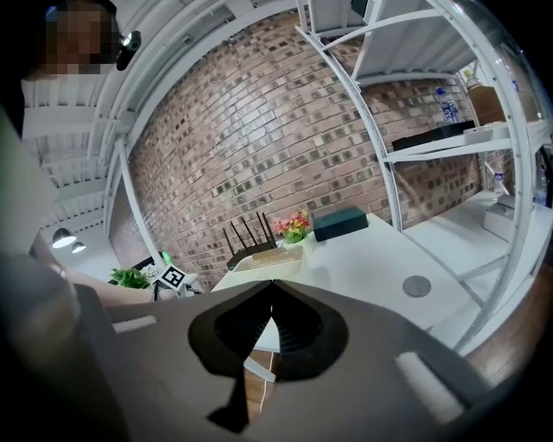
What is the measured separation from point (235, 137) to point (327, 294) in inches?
33.51

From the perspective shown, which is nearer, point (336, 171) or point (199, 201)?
point (336, 171)

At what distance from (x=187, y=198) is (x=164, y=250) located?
0.899 m

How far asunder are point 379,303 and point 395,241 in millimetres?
240

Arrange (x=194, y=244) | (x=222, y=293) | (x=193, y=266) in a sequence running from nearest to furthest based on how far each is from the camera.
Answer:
(x=222, y=293) < (x=194, y=244) < (x=193, y=266)

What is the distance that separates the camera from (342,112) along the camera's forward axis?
1.661ft

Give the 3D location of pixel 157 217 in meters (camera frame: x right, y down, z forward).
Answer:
(-1.273, 0.007, 1.118)

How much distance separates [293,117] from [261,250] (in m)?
0.706

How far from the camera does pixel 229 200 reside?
2.675 feet

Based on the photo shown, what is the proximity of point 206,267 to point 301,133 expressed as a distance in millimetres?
1264

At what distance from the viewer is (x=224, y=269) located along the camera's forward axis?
1011 mm

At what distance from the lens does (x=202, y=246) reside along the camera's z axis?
1006mm

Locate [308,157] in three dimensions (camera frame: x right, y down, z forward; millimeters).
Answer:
(161, -305, 623)

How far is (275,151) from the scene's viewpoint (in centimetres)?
65.8

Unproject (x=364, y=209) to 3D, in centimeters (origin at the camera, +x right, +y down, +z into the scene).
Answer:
(46.2, -4.2, 61.3)

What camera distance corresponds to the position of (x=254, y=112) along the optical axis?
616 mm

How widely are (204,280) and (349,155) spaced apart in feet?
5.091

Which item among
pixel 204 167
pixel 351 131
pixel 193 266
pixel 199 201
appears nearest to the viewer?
pixel 351 131

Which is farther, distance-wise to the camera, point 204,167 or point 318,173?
point 204,167

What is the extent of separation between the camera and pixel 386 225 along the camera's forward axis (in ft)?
1.419

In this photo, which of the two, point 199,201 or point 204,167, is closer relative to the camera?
point 204,167

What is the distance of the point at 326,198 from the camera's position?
65.7cm

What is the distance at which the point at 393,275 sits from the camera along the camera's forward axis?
23.6 centimetres
